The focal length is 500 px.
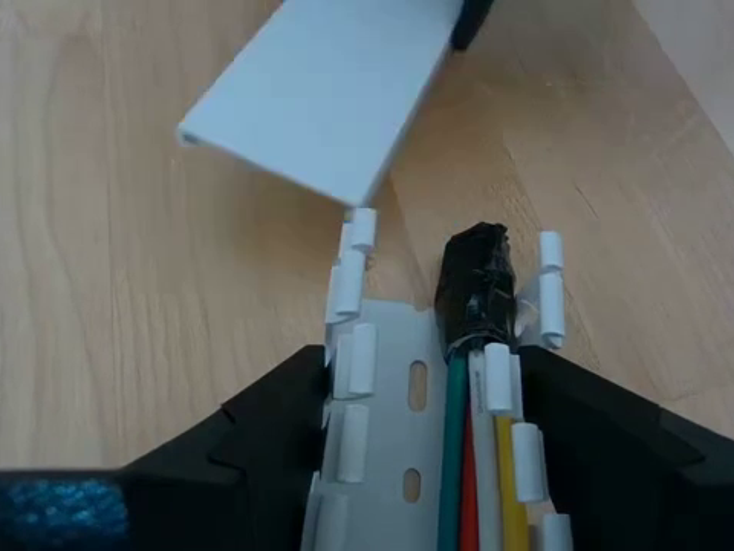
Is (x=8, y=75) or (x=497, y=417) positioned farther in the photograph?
(x=8, y=75)

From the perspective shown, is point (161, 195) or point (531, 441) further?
point (161, 195)

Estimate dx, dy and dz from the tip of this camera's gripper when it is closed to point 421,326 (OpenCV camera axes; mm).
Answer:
(0, -7, 21)

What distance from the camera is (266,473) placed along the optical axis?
0.066 meters

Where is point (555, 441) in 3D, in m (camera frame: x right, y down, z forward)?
(0.034, 0.030, 0.087)

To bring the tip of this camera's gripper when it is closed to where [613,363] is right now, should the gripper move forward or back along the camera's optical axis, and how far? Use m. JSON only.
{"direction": "forward", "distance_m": 0.022}

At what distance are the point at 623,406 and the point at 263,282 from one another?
9.2 cm

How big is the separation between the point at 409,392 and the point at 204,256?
0.217 ft

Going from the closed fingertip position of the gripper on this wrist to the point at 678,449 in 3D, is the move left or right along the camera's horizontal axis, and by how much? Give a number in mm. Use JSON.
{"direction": "right", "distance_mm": 26}

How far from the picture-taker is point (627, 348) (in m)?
0.133

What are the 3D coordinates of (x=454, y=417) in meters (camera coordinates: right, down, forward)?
(0.019, 0.030, 0.105)

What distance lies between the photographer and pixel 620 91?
0.581 feet

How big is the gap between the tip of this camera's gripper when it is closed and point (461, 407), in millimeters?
11

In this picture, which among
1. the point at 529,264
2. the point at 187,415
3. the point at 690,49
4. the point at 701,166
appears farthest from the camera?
the point at 690,49

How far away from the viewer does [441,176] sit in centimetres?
15.4

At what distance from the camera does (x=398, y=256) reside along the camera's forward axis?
0.462 ft

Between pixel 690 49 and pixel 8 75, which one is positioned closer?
pixel 8 75

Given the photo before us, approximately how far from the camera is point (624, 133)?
0.551 feet

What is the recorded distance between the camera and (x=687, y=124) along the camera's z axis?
0.172 m

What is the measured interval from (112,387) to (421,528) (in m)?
0.079

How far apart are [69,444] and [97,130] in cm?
9.1

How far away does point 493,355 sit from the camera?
94 millimetres

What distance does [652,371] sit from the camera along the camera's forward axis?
0.131 metres

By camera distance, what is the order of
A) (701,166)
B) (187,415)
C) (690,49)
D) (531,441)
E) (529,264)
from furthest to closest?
(690,49) > (701,166) > (529,264) > (187,415) > (531,441)

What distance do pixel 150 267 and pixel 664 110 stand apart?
17.9 centimetres

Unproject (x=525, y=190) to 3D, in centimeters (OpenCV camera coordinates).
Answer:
(5.0, -2.7, 15.4)

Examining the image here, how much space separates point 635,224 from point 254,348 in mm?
120
